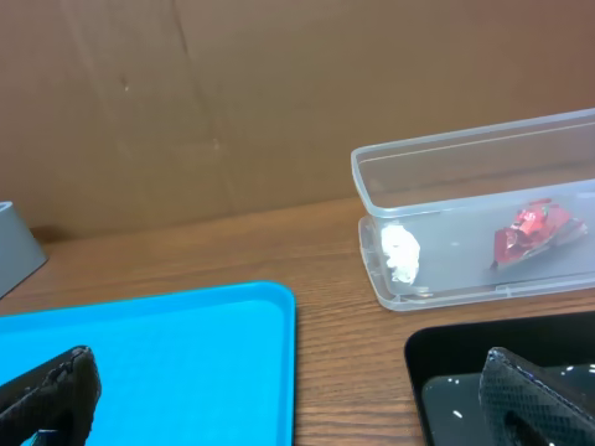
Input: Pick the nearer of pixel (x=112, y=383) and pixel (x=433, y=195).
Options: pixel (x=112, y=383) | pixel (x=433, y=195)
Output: pixel (x=112, y=383)
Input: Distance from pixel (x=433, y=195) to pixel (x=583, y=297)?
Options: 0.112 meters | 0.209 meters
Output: 0.209 meters
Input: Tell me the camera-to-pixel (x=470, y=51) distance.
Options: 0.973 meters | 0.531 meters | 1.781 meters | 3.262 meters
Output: 0.531 meters
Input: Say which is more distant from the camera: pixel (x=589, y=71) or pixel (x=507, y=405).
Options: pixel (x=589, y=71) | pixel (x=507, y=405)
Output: pixel (x=589, y=71)
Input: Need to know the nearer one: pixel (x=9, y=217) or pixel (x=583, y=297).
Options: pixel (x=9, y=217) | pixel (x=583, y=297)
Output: pixel (x=583, y=297)
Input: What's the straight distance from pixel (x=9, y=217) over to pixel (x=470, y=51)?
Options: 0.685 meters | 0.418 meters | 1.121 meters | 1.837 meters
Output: 0.685 meters
